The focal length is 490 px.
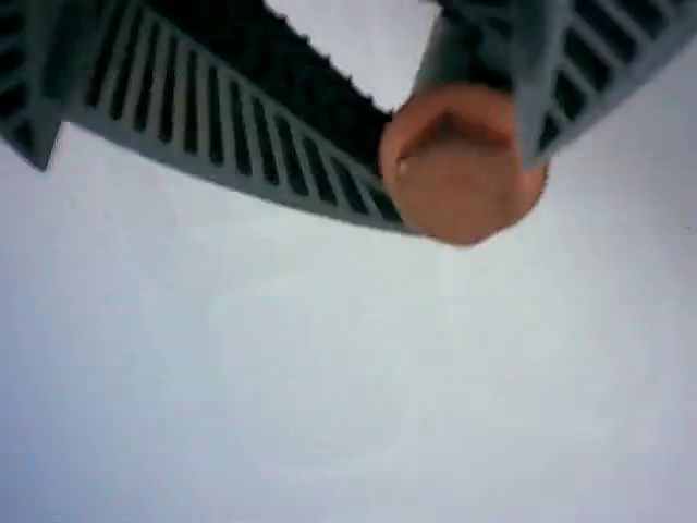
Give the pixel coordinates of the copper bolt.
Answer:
[463,180]

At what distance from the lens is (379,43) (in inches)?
10.60

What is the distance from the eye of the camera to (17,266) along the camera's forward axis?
0.643 ft

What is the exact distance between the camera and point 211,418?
0.21 meters

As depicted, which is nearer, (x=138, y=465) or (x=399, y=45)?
(x=138, y=465)

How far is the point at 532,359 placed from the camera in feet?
0.85

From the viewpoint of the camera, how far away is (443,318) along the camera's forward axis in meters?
0.25

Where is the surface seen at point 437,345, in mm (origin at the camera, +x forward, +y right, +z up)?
(244, 50, -45)

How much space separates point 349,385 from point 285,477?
0.154ft

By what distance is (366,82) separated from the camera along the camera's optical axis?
26.1cm

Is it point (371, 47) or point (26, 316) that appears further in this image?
point (371, 47)

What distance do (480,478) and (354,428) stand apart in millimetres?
68

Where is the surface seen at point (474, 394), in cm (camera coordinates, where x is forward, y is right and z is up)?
(24.5, 6.8, -6.9)

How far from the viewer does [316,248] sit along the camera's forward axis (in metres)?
0.23

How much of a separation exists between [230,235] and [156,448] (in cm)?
9.3

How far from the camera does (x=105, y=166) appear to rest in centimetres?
21.3

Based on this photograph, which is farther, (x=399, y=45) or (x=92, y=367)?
(x=399, y=45)

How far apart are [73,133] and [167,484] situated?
150 millimetres
